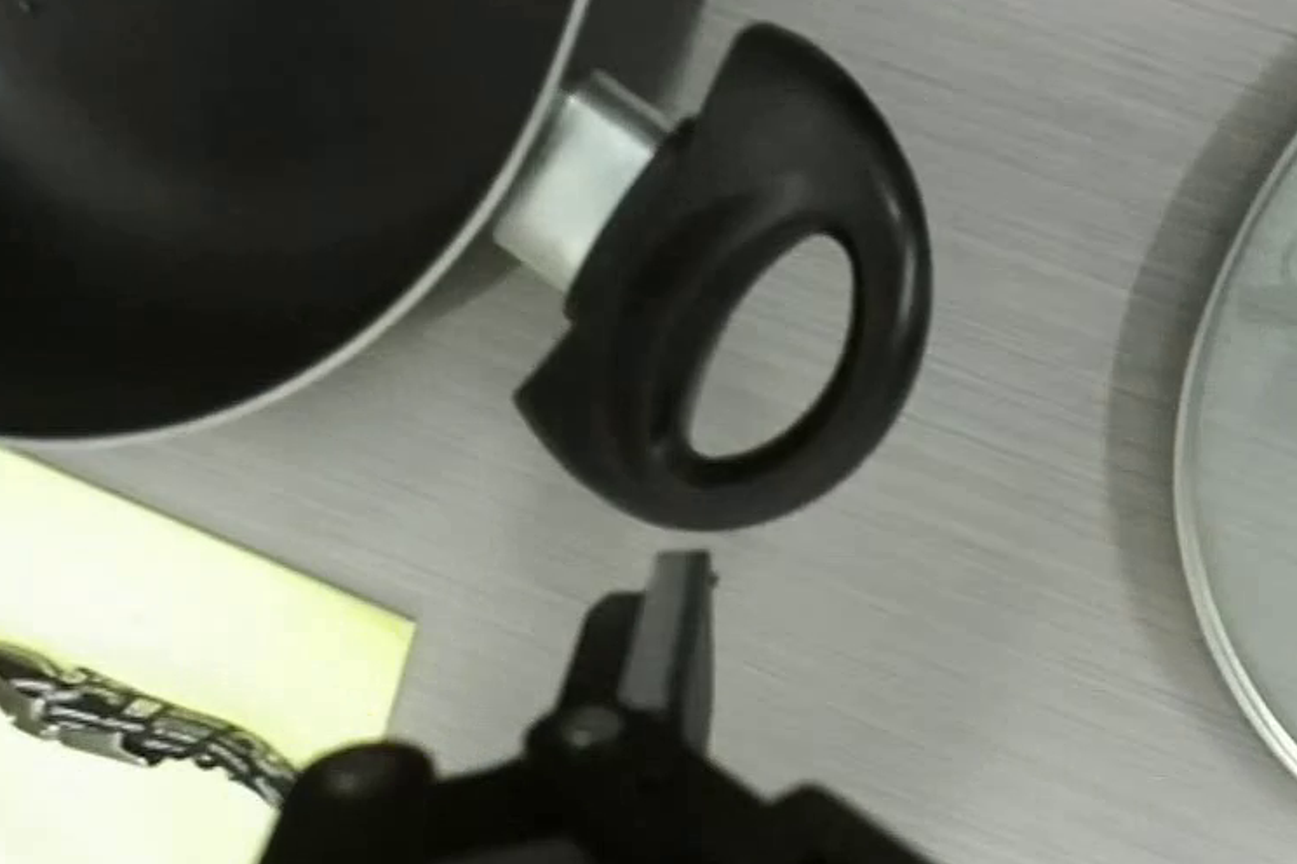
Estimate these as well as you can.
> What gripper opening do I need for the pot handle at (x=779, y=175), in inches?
2.2 inches
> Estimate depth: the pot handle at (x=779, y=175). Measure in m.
0.196 metres
